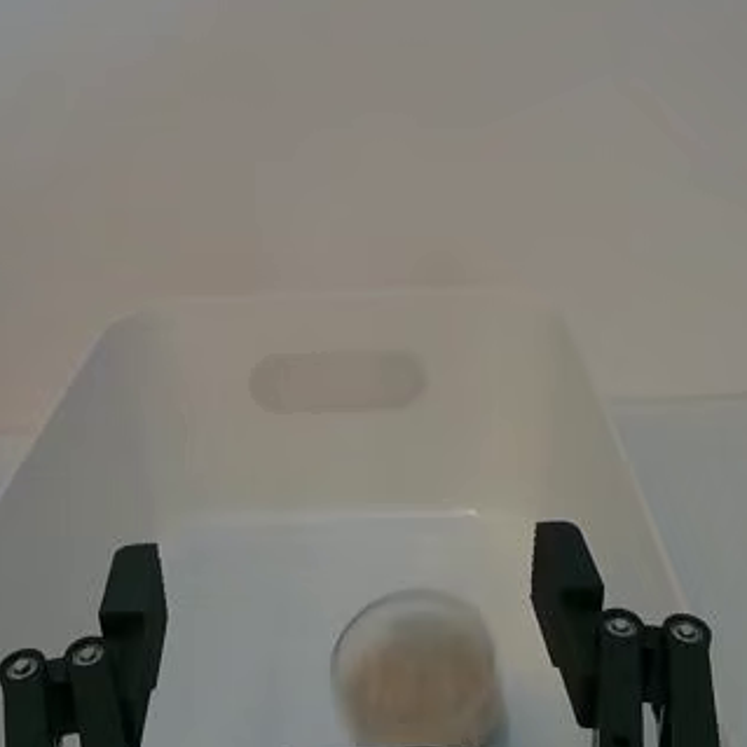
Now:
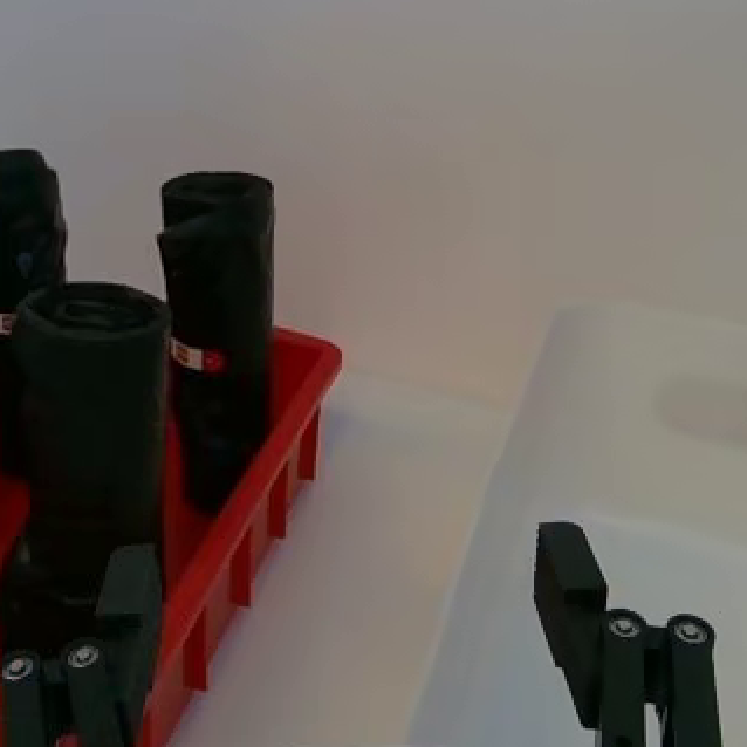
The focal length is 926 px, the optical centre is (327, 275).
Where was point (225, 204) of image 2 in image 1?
out of view
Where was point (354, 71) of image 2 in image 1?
out of view
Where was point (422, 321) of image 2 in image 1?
[39, 365]
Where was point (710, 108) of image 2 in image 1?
[232, 84]
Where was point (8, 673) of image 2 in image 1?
on the gripper
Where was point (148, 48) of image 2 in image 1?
out of view
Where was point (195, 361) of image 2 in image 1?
out of view
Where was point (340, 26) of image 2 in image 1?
out of view
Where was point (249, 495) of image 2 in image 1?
out of view
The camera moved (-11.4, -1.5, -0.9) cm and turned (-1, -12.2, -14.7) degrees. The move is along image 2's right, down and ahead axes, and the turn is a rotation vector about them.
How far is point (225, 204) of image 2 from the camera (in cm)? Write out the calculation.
In image 1: out of view, so can't triangulate
Estimated depth ≈ 37.2 cm
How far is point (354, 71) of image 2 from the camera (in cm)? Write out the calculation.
In image 1: out of view, so can't triangulate
Estimated depth ≈ 50.4 cm
